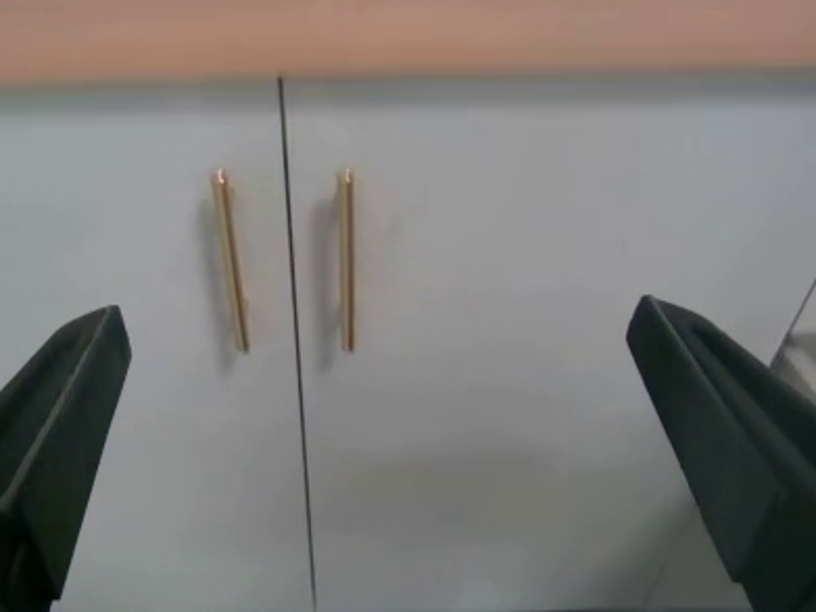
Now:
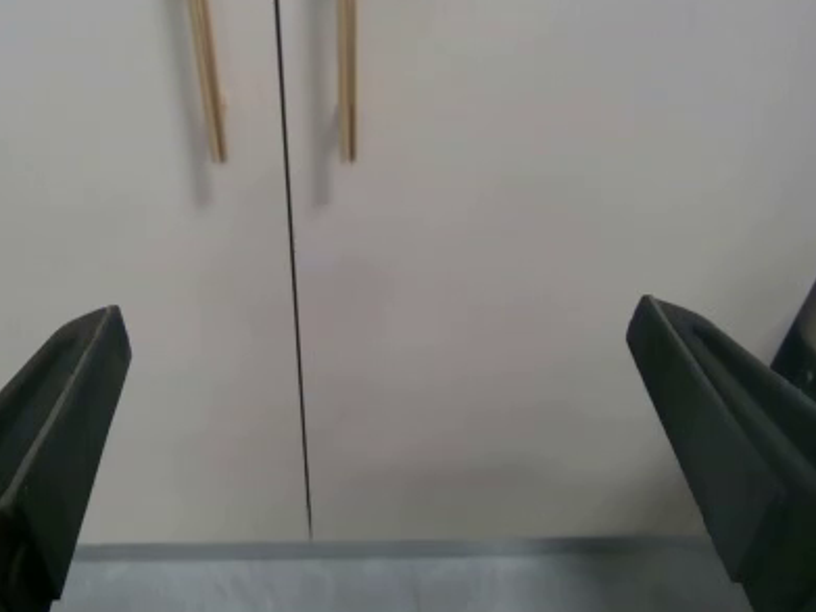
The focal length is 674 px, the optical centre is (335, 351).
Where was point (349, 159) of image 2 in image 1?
[349, 349]
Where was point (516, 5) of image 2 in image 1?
[485, 236]
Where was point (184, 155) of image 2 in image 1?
[213, 338]
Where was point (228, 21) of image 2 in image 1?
[251, 250]
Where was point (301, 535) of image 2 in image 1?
[305, 608]
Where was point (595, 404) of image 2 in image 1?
[563, 508]
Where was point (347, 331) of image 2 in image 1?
[348, 457]
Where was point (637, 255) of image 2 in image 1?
[593, 402]
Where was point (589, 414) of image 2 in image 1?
[558, 515]
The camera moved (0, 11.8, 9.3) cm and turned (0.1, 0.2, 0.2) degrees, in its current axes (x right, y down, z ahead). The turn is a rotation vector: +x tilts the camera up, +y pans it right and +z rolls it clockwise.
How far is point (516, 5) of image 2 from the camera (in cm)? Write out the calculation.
In image 1: (485, 236)
Lens distortion: small
Without the rotation = (485, 236) rotated by (-0.1, -0.2, -0.2) degrees = (482, 237)
Disparity in y = 237 − 5 = 232 px
Pixels from centre = 237 − 351 = -114 px
Depth = (focal length × move down − pixels from centre × move ahead) / disparity = (674 × 11.8 − (-114) × 9.3) / 232 = (7953.2 − (-1060.2)) / 232 = 9013.4 / 232 = 38.9 cm
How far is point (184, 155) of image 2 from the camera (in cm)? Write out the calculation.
In image 1: (213, 338)
Lens distortion: small
Without the rotation = (213, 338) rotated by (-0.1, -0.2, -0.2) degrees = (211, 340)
Disparity in y = 340 − 155 = 185 px
Pixels from centre = 340 − 351 = -11 px
Depth = (focal length × move down − pixels from centre × move ahead) / disparity = (674 × 11.8 − (-11) × 9.3) / 185 = (7953.2 − (-102.3)) / 185 = 8055.5 / 185 = 43.5 cm
